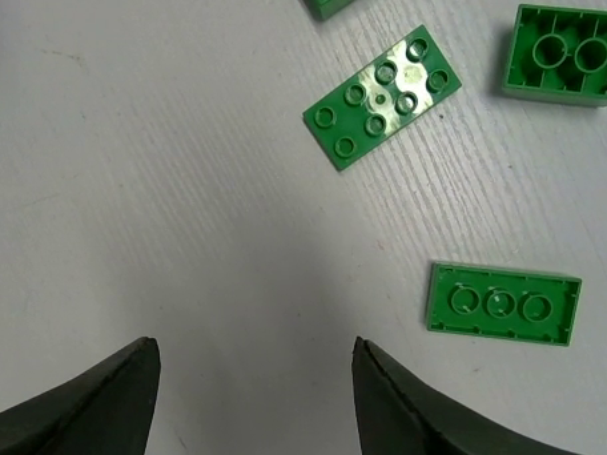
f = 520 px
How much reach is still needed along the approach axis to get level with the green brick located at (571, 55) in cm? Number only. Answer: 12.3
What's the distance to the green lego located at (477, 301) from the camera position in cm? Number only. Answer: 24.0
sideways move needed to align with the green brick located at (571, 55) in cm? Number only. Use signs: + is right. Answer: 12.3
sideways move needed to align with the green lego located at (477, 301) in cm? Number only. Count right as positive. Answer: 9.8
